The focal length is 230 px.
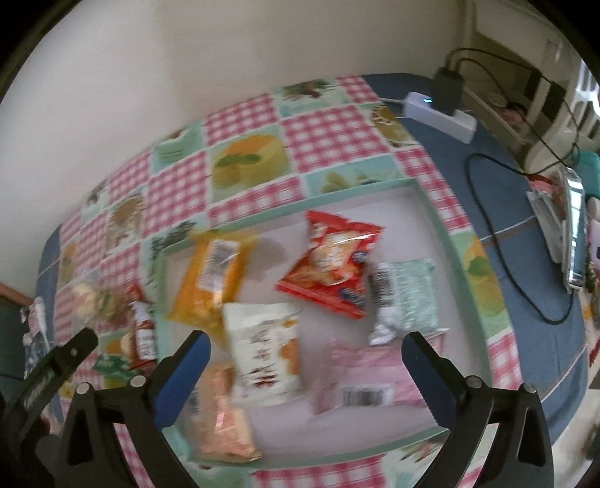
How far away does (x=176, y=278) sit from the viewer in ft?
0.78

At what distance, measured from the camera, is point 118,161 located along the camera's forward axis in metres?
0.35

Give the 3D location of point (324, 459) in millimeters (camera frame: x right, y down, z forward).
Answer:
(17, 161, 139)

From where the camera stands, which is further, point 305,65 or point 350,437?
point 305,65

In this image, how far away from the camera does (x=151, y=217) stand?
286 mm

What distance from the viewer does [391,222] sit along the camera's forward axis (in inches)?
8.56

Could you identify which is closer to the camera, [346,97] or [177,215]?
[177,215]

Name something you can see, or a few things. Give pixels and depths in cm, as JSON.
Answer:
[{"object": "glossy orange snack packet", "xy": [210, 277], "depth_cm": 18.5}]

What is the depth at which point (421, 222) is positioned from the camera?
20.9 centimetres

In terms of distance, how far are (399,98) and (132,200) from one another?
0.49 metres

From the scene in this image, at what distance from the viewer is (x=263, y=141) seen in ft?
0.96

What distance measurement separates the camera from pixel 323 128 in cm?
28.4

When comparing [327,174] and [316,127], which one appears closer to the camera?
[327,174]

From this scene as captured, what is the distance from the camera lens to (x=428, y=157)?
0.794ft

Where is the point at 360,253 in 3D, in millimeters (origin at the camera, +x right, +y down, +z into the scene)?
(47, -9, 188)

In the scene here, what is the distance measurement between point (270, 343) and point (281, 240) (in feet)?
0.34

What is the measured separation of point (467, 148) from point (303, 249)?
28.3cm

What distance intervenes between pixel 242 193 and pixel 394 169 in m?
0.19
